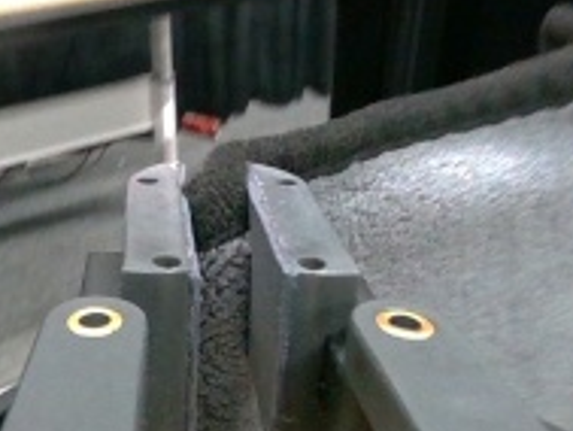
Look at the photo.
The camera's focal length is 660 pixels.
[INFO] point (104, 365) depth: 61 millimetres
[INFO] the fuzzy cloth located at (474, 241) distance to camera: 139 millimetres
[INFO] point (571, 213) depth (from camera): 166 millimetres
